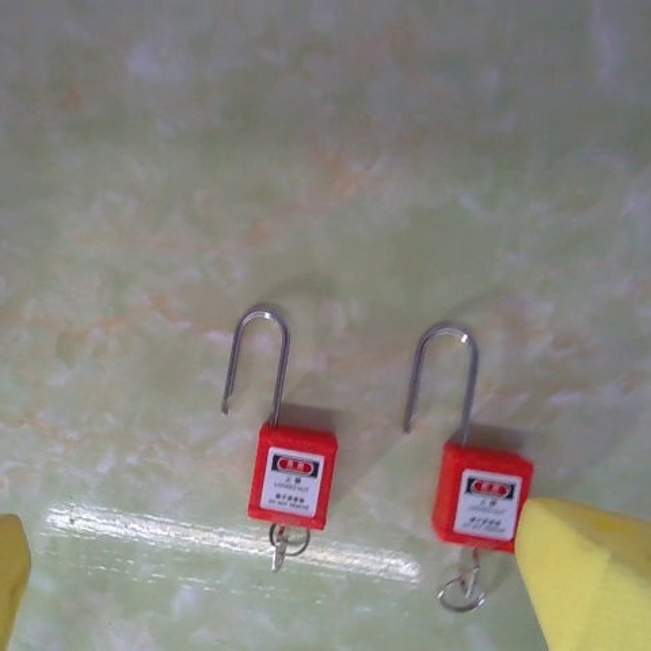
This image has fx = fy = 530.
- remaining TCP advance to the red padlock @ 293,468: 13.6cm
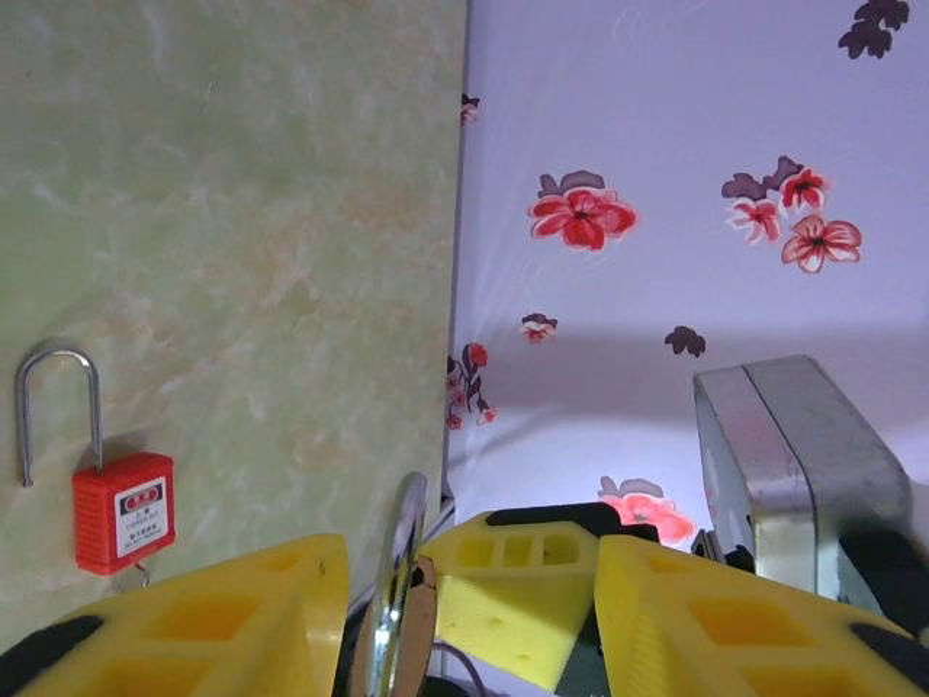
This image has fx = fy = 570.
- remaining TCP advance to the padlock @ 124,500: 11.9cm
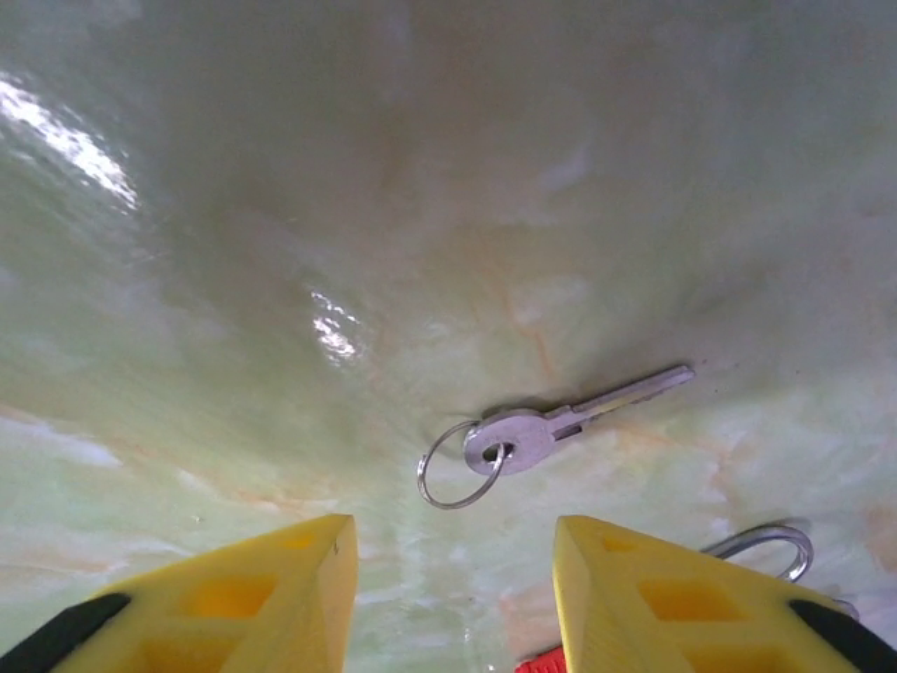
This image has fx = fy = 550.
- remaining TCP advance to the small silver key: 1.1cm
